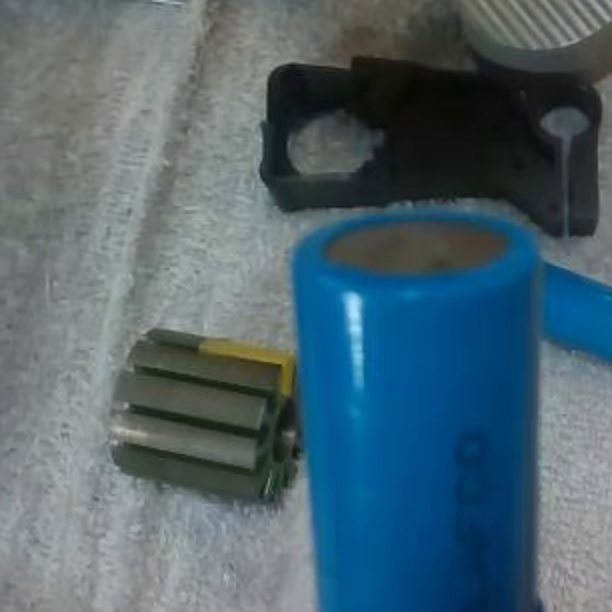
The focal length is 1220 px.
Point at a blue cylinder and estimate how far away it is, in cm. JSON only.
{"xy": [593, 319], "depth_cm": 29.7}
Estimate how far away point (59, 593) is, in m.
0.327
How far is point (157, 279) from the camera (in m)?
0.336
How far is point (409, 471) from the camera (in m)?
0.070
